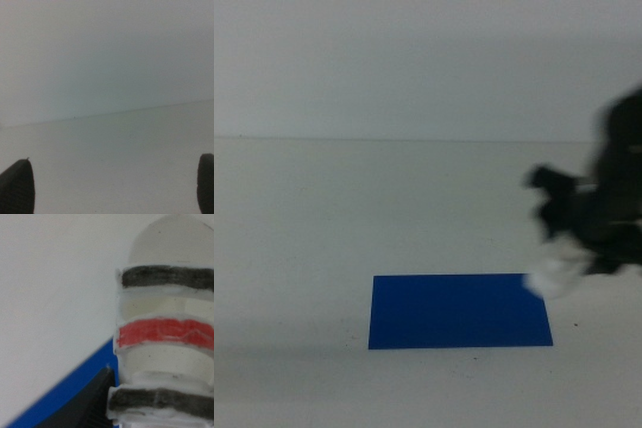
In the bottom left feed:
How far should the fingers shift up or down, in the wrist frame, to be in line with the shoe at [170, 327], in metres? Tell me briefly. 0.039 m up in the tool frame.
